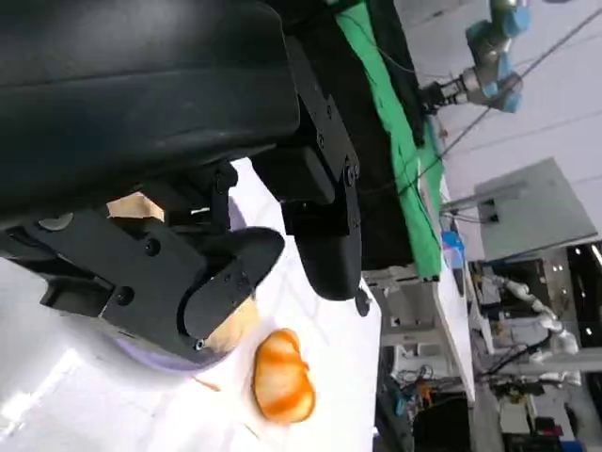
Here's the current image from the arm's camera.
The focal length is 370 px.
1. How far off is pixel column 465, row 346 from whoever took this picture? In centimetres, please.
139.6 cm
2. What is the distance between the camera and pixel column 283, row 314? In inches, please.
19.1 in
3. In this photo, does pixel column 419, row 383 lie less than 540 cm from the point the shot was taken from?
Yes
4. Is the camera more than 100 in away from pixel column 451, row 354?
No
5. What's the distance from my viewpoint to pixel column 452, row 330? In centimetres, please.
124.5 cm
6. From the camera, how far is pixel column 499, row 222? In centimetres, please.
141.3 cm
